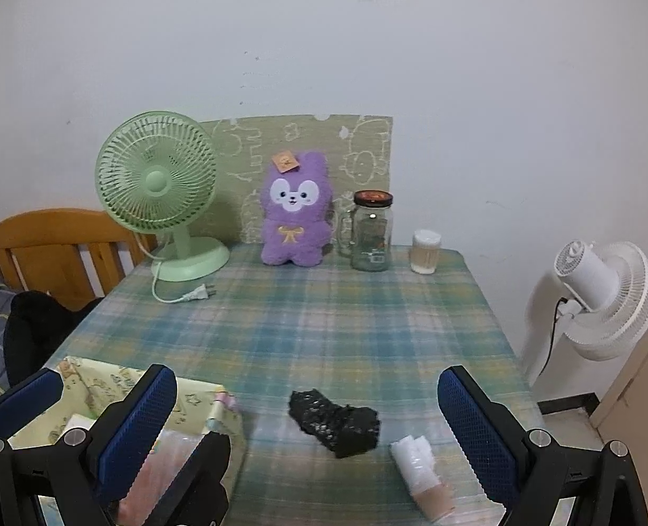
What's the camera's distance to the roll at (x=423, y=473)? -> ~24.3 cm.
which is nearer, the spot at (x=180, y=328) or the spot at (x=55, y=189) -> The spot at (x=180, y=328).
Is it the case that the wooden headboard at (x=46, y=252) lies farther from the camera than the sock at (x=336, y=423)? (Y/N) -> Y.
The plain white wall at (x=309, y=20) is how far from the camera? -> ~50.0 cm.
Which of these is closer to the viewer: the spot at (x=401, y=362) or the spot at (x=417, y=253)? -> The spot at (x=401, y=362).
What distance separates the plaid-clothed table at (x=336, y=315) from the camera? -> ~49.3 cm.
